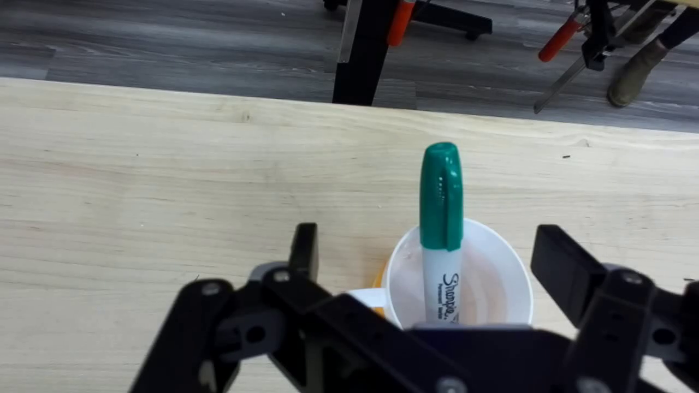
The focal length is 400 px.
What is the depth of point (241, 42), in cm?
142.7
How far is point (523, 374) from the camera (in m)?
0.08
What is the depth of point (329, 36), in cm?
149.2
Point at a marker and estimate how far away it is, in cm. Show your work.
Pixel: (440, 175)
Edge pixels: (420, 233), (462, 233)
Apparent size = 462 - 420 = 42 px
Actual size: about 2.0 cm
Depth = focal length * actual size / apparent size = 400 * 2.0 / 42 = 19.0 cm
